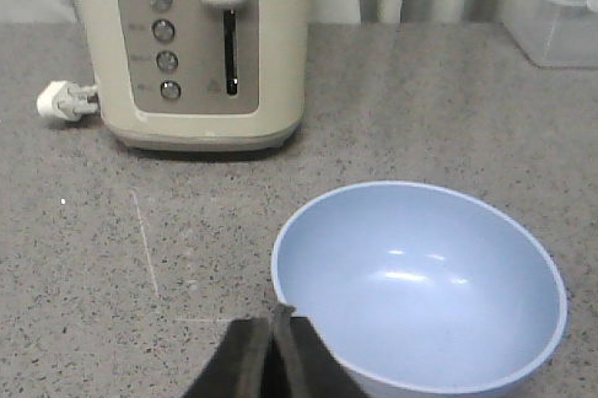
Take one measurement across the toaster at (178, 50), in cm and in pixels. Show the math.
Actual size ~ 13.8 cm
Opposite edges: (90, 50), (305, 50)
Apparent size = 305 - 90 = 215 px
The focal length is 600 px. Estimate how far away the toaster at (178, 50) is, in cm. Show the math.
Distance from the camera = focal length * actual size / apparent size = 600 * 13.8 / 215 = 38.5 cm
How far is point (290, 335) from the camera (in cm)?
10.9
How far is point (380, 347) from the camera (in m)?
0.313
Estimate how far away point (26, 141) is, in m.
0.456
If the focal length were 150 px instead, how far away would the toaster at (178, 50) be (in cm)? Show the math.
Distance from the camera = focal length * actual size / apparent size = 150 * 13.8 / 215 = 9.6 cm
